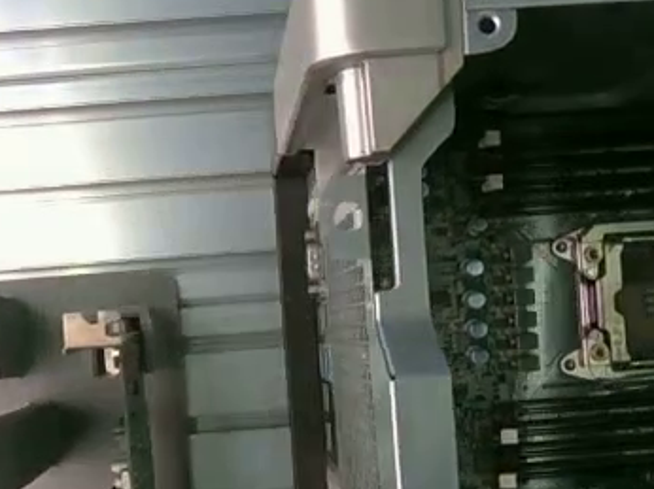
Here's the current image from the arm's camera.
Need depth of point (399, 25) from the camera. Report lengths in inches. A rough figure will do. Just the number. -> 9
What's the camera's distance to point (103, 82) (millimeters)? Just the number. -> 373
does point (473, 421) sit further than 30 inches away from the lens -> No
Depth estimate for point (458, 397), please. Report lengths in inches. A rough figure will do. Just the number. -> 14
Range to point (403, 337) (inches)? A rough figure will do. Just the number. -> 8
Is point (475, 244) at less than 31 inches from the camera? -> Yes
